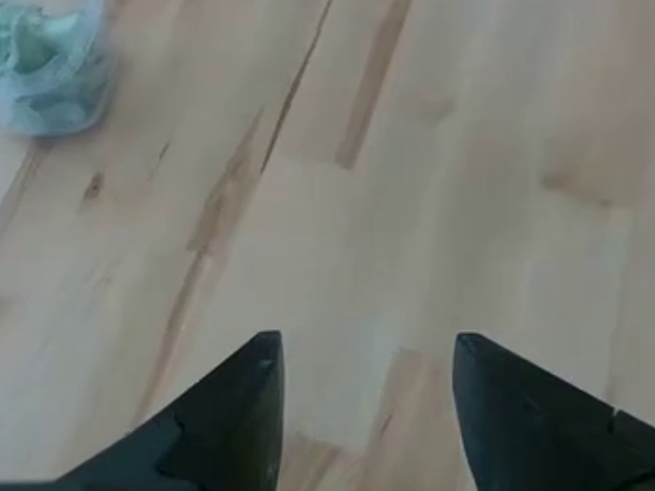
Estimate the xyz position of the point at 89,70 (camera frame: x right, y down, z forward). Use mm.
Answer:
(-122, -89, 306)

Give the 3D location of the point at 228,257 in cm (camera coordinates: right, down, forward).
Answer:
(-4.8, 0.6, 28.9)

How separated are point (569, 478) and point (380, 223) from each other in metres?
0.224

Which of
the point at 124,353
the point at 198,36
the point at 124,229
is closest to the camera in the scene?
the point at 124,353

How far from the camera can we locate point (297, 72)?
1.075 feet

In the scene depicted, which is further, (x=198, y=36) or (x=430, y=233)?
(x=198, y=36)

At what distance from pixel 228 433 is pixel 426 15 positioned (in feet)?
1.019

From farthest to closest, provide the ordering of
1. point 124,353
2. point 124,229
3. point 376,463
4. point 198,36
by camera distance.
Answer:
point 198,36, point 124,229, point 124,353, point 376,463

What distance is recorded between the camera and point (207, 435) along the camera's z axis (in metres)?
0.068

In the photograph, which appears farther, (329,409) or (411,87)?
(411,87)

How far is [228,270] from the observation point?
287 mm

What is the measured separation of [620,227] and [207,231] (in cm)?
19.2

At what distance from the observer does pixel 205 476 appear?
0.192ft

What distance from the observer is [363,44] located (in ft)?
1.084

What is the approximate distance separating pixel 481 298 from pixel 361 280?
2.12 inches

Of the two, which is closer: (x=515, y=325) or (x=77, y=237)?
(x=515, y=325)

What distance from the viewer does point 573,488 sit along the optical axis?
66 millimetres

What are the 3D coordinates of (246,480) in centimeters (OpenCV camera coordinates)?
(-1.0, 2.9, 7.4)

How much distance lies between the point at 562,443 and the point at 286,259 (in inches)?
8.79

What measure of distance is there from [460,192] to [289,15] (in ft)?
0.473

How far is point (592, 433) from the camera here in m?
0.069

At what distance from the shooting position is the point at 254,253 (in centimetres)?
28.9

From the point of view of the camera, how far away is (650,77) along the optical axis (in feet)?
0.999
